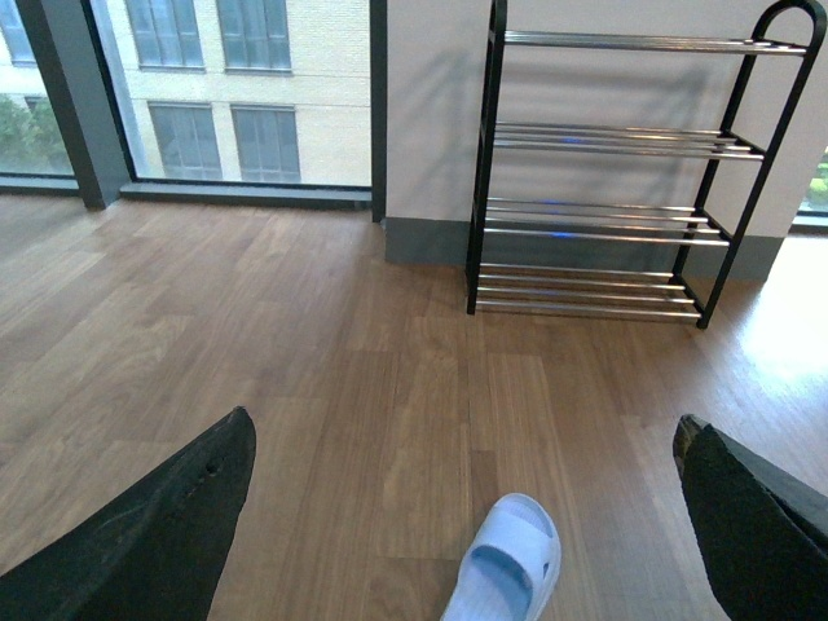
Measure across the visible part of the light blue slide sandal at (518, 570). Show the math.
True size ≈ 9.2 cm
Edge pixels: (468, 552), (555, 583)
Size in pixels = sqrt((555 - 468)^2 + (583 - 552)^2) = 92 px
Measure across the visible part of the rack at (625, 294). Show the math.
True size ≈ 46.8 cm
Edge pixels: (478, 147), (772, 165)
Size in pixels = sqrt((772 - 478)^2 + (165 - 147)^2) = 295 px
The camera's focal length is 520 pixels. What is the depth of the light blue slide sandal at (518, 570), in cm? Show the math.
Distance from the camera = focal length * true size / size in pixels = 520 * 9.2 / 92 = 52.0 cm
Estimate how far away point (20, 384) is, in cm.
86.4
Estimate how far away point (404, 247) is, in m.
1.215
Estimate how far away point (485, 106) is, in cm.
83.7
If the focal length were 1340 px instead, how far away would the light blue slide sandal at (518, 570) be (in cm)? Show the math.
Distance from the camera = focal length * true size / size in pixels = 1340 * 9.2 / 92 = 134.0 cm
